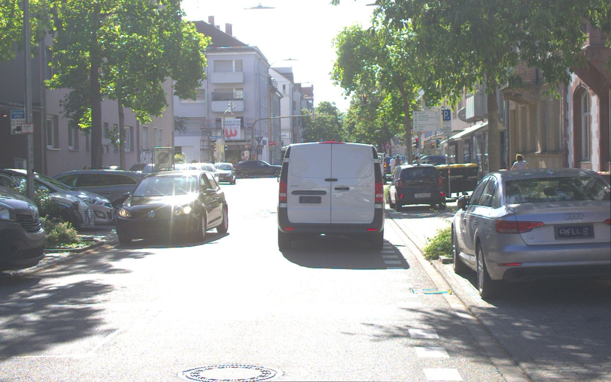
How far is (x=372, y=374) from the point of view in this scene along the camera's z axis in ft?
26.6

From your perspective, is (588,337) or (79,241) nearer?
(588,337)

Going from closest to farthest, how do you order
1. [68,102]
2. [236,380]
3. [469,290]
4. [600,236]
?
1. [236,380]
2. [600,236]
3. [469,290]
4. [68,102]

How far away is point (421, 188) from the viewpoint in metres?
34.7

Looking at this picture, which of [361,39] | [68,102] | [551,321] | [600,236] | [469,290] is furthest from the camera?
[68,102]

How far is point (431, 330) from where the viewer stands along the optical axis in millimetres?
10182

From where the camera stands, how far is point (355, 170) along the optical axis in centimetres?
1816

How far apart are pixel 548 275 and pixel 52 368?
216 inches

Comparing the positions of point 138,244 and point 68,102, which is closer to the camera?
point 138,244

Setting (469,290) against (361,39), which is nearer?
(469,290)

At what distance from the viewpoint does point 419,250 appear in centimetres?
1915

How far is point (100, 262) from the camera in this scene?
17784 mm

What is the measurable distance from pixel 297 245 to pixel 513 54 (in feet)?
16.2

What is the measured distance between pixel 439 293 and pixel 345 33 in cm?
2958

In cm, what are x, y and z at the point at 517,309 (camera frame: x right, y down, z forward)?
(226, 128, 1151)

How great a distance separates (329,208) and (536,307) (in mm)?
6894

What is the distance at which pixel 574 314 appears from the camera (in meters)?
11.0

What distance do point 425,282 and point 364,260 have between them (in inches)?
110

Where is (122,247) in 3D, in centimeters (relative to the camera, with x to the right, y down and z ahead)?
(-341, 113, 2063)

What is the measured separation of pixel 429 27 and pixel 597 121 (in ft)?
58.2

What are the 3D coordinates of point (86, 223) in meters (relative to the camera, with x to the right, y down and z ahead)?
(-4.65, 0.77, 23.40)

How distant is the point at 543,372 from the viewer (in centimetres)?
811

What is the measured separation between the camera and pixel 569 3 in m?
14.9
